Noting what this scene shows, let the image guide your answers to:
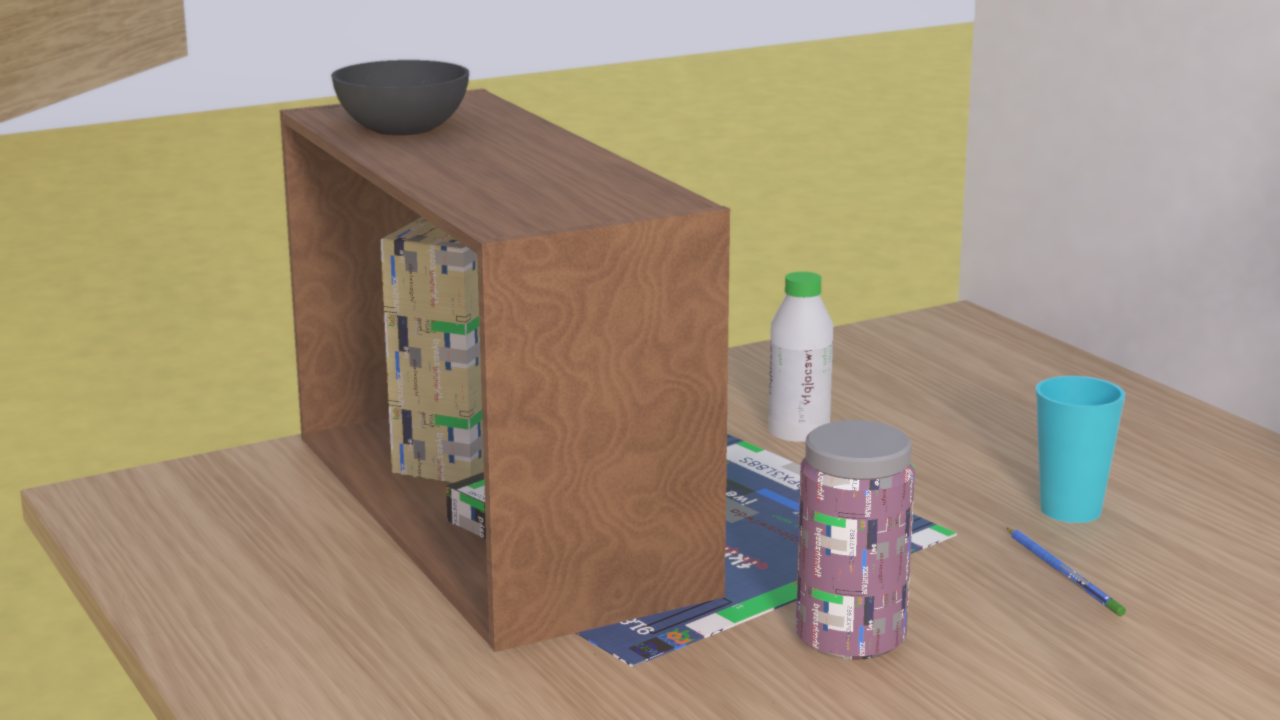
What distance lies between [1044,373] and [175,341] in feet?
8.057

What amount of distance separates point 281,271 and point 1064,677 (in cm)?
324.9

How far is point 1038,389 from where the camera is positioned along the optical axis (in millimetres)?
1461

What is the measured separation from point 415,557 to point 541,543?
0.163 m

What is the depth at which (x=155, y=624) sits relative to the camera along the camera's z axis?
51.92 inches

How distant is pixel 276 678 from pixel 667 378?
12.44 inches

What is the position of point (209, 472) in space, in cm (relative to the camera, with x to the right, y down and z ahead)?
(-34.4, 9.0, 156.2)

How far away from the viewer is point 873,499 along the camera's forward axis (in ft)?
4.022

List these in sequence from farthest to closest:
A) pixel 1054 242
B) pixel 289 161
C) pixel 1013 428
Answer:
1. pixel 1054 242
2. pixel 1013 428
3. pixel 289 161

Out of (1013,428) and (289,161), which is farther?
(1013,428)

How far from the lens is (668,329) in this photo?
4.142 ft

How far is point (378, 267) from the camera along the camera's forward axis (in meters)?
1.597

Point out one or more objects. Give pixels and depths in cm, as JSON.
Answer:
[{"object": "bowl", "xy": [401, 102], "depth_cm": 141.2}, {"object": "box", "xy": [432, 353], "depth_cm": 148.4}]

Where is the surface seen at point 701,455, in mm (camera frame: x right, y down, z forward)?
(41, 64, 1305)

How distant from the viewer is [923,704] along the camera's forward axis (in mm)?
1217

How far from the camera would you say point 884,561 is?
1244 mm

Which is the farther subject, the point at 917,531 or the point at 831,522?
the point at 917,531

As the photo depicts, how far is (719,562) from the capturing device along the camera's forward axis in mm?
1340
